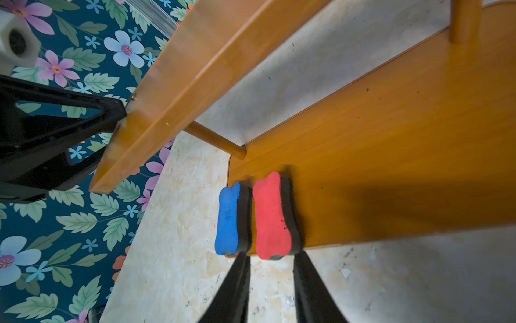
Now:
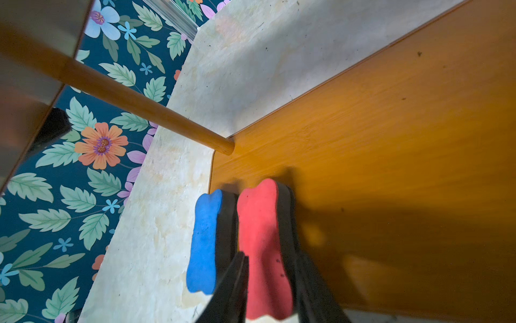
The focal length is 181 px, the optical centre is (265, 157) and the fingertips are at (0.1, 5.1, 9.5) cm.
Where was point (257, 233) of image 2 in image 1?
[267, 207]
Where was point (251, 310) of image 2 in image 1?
[264, 253]
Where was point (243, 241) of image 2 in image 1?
[257, 213]
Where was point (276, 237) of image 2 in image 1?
[280, 207]
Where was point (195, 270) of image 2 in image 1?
[222, 239]
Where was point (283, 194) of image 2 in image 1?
[284, 181]
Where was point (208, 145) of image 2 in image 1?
[228, 151]
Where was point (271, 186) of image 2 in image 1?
[277, 176]
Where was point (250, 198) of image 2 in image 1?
[262, 185]
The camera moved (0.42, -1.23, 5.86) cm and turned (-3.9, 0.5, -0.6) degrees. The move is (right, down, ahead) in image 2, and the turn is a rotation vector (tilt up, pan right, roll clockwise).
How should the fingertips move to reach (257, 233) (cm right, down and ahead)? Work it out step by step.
Same point in image 1: (267, 207)
Lens distortion: small
With the camera's turn undone = (267, 207) rotated by (3.9, -0.5, 0.6) degrees = (265, 194)
Disparity in y = 194 - 233 = -39 px
Pixels from centre = 194 - 157 = 37 px
Depth = (focal length * move down - pixels from centre * move ahead) / disparity = (181 * (-1.23) - 37 * 5.86) / (-39) = (-222.63 - 216.82) / (-39) = -439.45 / (-39) = 11.3 cm
Right of the camera ~ -0.5 cm
Down from the camera ~ 4.4 cm
Offset = (right, down, depth) - fingertips = (-0.5, 4.4, 11.3) - (0.1, 5.1, 9.5) = (-0.6, -0.7, 1.8) cm
Between the fingers? no
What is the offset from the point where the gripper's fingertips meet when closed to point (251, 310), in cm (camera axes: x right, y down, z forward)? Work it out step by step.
Same point in image 1: (264, 253)
Lens distortion: small
With the camera's turn undone = (264, 253) rotated by (3.9, -0.5, 0.6) degrees = (262, 238)
Disparity in y = 238 - 310 = -72 px
Pixels from centre = 238 - 157 = 81 px
Depth = (focal length * move down - pixels from centre * move ahead) / disparity = (181 * (-1.23) - 81 * 5.86) / (-72) = (-222.63 - 474.66) / (-72) = -697.29 / (-72) = 9.7 cm
Right of the camera ~ -0.7 cm
Down from the camera ~ 7.7 cm
Offset = (right, down, depth) - fingertips = (-0.7, 7.7, 9.7) - (0.1, 5.1, 9.5) = (-0.8, 2.6, 0.2) cm
Between the fingers? no
